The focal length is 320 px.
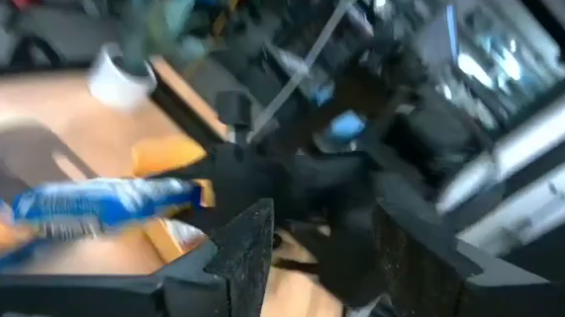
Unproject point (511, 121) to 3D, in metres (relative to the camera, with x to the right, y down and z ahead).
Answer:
(2.348, -0.376, 3.189)

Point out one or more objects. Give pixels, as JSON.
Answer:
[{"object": "yellow-and-blue packet", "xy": [102, 200]}]

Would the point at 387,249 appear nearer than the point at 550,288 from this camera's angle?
No

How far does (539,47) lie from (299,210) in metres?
3.90

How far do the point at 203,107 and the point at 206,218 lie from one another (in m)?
0.61

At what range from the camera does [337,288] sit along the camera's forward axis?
21.2cm

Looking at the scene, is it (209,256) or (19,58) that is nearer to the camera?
(209,256)

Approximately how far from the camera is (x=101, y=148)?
529 millimetres

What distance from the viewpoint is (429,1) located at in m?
3.32

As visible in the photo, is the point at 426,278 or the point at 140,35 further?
the point at 140,35

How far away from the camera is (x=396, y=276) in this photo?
8.5cm

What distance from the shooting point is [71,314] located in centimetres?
3.7

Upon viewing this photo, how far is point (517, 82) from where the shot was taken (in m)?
3.13

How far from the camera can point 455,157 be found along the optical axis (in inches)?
9.80

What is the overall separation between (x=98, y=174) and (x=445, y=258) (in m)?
0.53

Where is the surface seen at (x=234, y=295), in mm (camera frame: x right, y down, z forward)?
(-9, 26, 61)

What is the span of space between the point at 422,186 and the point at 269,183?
0.12m

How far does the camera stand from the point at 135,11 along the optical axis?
0.56 meters
